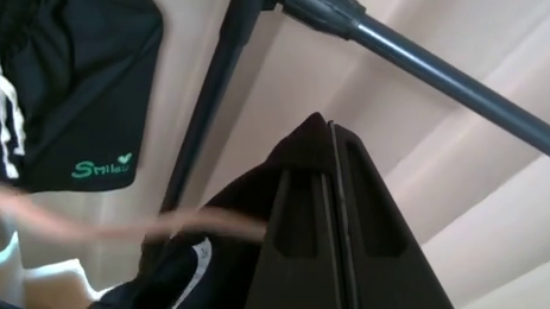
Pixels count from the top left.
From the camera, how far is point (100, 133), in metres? Approximately 0.533 metres.
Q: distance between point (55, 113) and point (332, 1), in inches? My estimate is 13.9 inches.
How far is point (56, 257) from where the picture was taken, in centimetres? Looks like 114.7 centimetres.
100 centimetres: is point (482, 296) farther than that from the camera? no
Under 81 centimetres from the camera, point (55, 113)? yes
